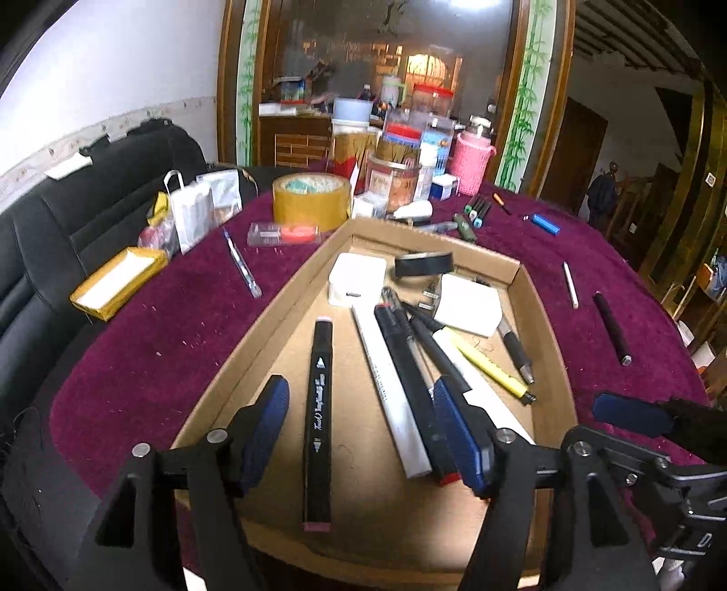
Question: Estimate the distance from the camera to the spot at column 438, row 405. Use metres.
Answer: 0.108 metres

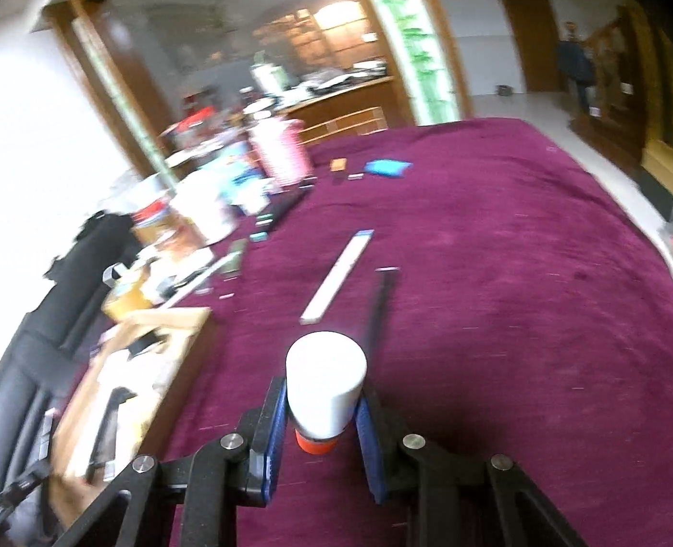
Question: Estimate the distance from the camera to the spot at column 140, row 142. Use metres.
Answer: 1.374 metres

